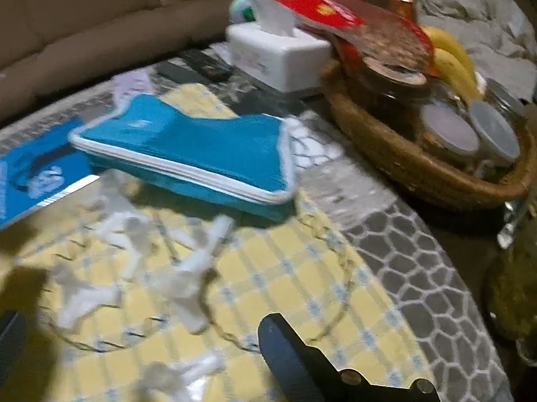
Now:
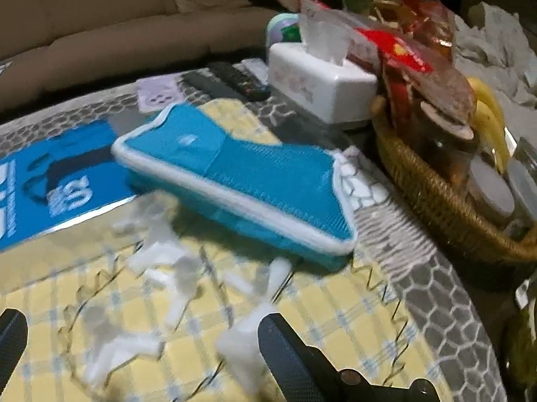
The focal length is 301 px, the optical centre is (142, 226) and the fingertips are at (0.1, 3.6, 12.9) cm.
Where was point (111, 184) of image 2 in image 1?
[79, 168]
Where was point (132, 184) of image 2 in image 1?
[91, 166]
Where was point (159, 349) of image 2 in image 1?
[119, 298]
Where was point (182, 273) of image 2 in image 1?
[137, 235]
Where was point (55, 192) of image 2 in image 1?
[33, 181]
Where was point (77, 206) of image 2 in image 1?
[51, 190]
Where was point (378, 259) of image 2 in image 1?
[326, 210]
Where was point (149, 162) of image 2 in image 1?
[101, 146]
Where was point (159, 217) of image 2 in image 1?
[115, 190]
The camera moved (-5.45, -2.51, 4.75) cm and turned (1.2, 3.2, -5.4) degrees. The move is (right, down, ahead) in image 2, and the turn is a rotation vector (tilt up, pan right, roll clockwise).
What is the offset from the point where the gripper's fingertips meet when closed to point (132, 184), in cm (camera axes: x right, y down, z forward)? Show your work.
In image 1: (91, 166)
Lens distortion: small
Without the rotation = (91, 166) rotated by (-1.2, -3.2, 5.4) degrees = (79, 167)
Disparity in x = 79 - 132 = -53 px
Pixels from centre = 79 - 142 = -63 px
Depth = (focal length * move right - pixels from centre * move ahead) / disparity = (301 * (-5.45) - (-63) * 4.75) / (-53) = (-1640.45 - (-299.25)) / (-53) = -1341.2 / (-53) = 25.3 cm
Right of the camera = (x - centre x) * depth / focal length = (132 - 142) * 25.3 / 301 = -0.8 cm
Down from the camera = (y - centre y) * depth / focal length = (184 - 226) * 25.3 / 301 = -3.5 cm
Offset = (right, down, depth) - fingertips = (-0.8, -3.5, 25.3) - (0.1, 3.6, 12.9) = (-0.9, -7.1, 12.4) cm
Would closing now pinch that exact spot? no
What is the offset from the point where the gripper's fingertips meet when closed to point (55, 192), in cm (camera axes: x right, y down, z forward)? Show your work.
In image 1: (33, 181)
Lens distortion: too large to triangulate
Depth by eye: about 27.3 cm
Right of the camera: about -8.2 cm
Down from the camera: about -3.3 cm
Offset = (right, down, depth) - fingertips = (-8.2, -3.3, 27.3) - (0.1, 3.6, 12.9) = (-8.3, -6.9, 14.4) cm
Would closing now pinch that exact spot? no
